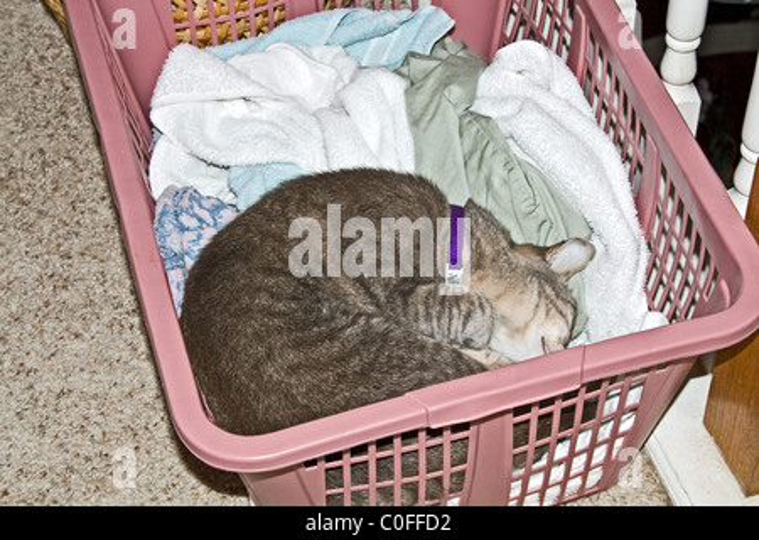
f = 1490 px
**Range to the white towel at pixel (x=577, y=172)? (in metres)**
1.269 m.

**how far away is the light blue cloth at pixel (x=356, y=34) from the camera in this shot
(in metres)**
1.387 m.

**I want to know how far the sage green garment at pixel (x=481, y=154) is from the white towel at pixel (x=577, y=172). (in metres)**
0.093 m.

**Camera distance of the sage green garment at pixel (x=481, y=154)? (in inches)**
51.7 in.

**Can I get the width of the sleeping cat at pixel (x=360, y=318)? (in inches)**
12.6 in.

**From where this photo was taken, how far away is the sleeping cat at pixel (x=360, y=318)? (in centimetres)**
116.0 cm.

